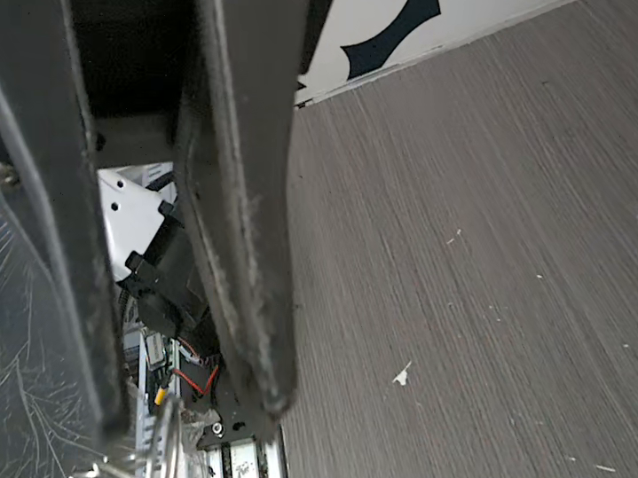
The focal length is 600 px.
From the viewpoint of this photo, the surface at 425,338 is 52 centimeters away.
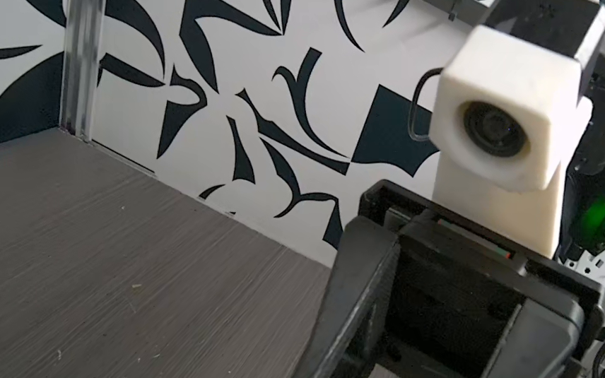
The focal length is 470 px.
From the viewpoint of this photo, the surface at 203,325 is 66 centimeters away.
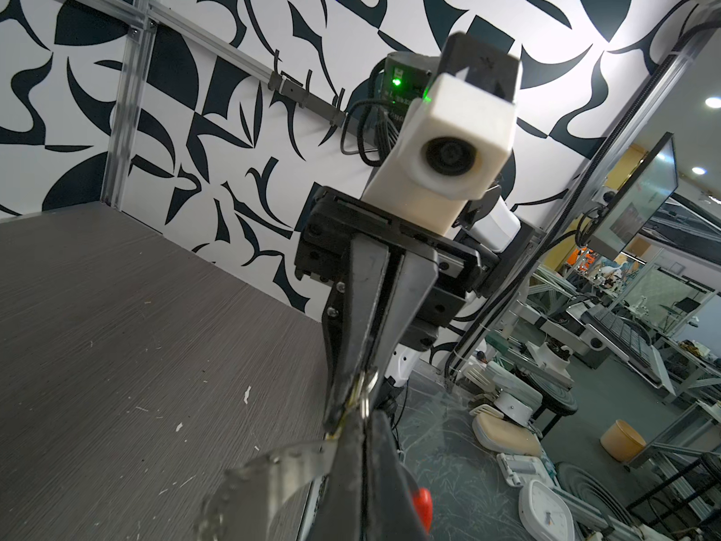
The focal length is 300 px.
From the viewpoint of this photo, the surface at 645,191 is 57 centimeters away.
